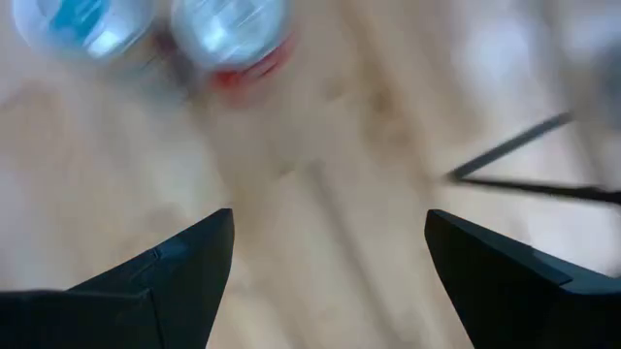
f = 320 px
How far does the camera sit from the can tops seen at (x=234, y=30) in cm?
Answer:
15.6 centimetres.
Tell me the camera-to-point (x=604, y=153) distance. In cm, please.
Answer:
17.9 centimetres.
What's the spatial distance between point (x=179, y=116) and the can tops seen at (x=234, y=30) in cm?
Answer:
13.6 centimetres.
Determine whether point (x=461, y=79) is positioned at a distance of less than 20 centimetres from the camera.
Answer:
No.
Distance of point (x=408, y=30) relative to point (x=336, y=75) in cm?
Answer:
8.7 centimetres.
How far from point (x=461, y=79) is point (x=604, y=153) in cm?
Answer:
16.5 centimetres.
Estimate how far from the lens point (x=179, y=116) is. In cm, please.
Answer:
26.8 centimetres.
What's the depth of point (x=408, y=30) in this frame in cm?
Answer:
30.7 centimetres.
